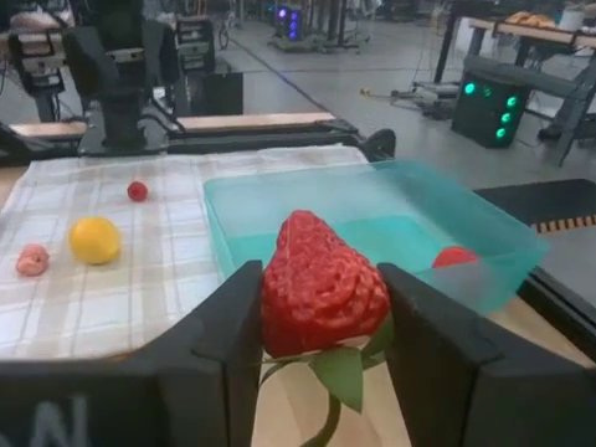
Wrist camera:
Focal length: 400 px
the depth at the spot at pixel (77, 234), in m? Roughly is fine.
Roughly 0.36 meters from the viewpoint.
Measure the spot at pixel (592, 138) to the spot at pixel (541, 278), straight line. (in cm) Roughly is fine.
Looks like 383 centimeters.
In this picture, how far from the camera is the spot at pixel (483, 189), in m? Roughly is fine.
Maybe 2.59 meters.
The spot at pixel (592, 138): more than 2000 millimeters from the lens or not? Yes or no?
yes
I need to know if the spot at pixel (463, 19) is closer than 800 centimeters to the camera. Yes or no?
yes
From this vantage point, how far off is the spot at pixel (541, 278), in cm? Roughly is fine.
Depth: 38 centimeters.
